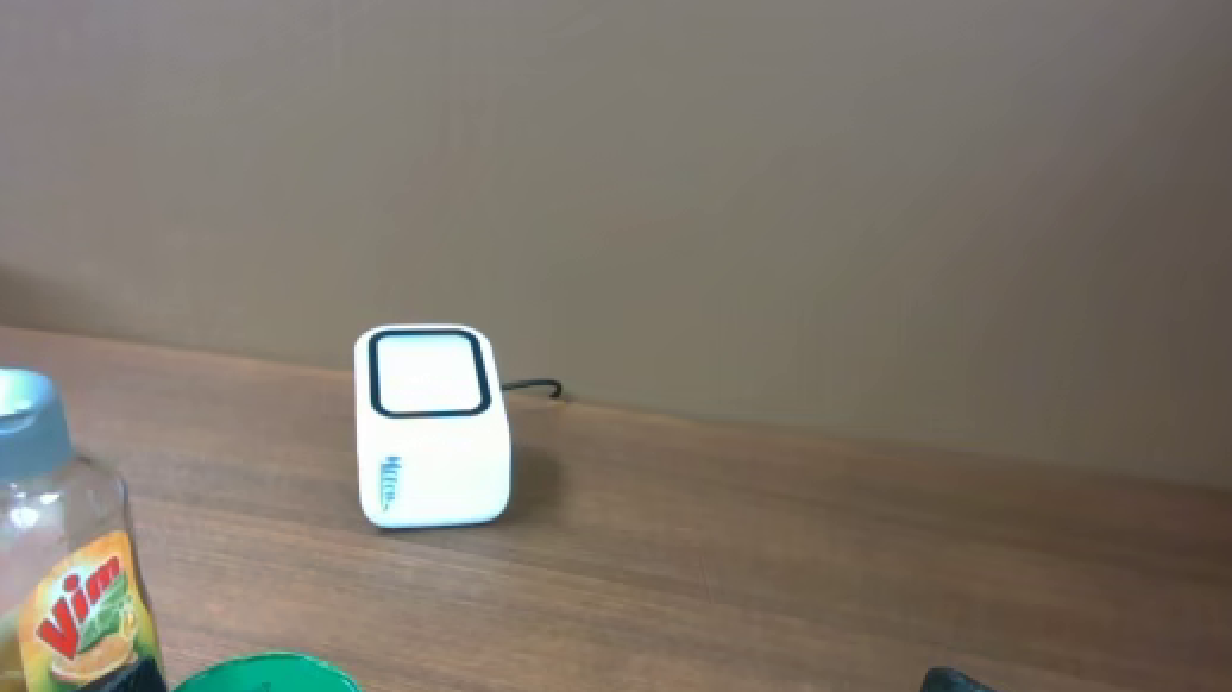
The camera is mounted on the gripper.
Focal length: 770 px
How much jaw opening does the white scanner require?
Close to 85 millimetres.
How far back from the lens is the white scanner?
The depth is 447 millimetres.
